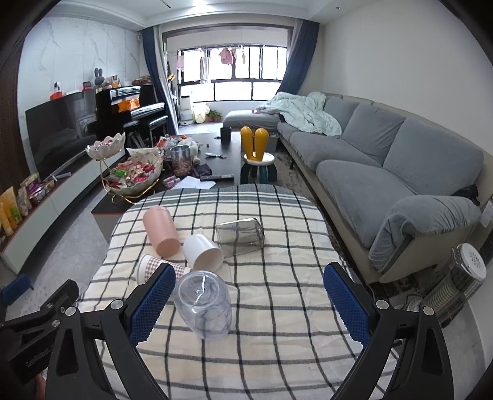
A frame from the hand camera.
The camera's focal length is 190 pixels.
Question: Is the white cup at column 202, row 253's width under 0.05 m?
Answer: No

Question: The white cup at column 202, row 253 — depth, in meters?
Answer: 0.324 m

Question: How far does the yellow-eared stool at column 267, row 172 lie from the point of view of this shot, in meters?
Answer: 1.626 m

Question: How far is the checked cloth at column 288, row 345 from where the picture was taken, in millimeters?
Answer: 245 mm

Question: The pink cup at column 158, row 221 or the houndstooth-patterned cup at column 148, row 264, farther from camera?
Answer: The pink cup

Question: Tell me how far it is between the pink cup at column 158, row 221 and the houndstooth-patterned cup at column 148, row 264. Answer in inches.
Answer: 4.9 in

